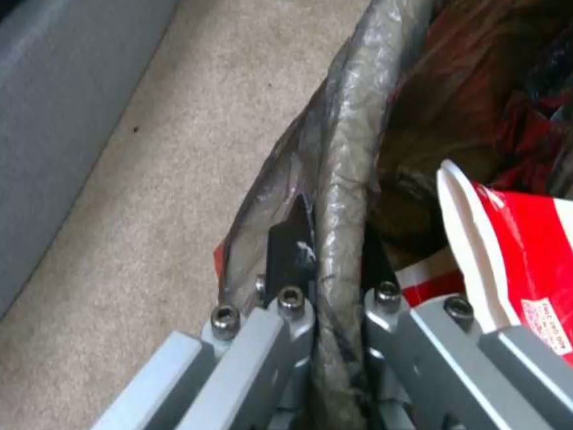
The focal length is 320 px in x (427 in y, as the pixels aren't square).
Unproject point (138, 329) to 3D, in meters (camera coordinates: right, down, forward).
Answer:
(-0.190, 0.110, 0.401)

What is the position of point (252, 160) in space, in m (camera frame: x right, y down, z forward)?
(-0.055, -0.066, 0.516)

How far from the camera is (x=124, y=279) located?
1.403 feet

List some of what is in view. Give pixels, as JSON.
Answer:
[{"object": "bin", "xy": [359, 121]}]

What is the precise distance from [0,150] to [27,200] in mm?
62

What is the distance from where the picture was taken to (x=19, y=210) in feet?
1.246

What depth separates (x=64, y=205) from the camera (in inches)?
17.80

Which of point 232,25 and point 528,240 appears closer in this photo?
point 528,240

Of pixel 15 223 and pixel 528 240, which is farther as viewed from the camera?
pixel 15 223

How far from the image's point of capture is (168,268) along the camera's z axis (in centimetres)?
43.7

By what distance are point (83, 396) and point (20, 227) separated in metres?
0.178

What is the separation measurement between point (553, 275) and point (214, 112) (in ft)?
1.608

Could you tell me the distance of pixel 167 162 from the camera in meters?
0.510

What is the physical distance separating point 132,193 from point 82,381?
0.207m

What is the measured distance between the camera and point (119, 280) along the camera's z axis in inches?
16.82

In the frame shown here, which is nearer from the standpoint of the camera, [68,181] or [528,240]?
[528,240]

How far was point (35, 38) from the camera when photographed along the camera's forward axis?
1.152ft

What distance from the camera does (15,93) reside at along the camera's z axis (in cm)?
34.1
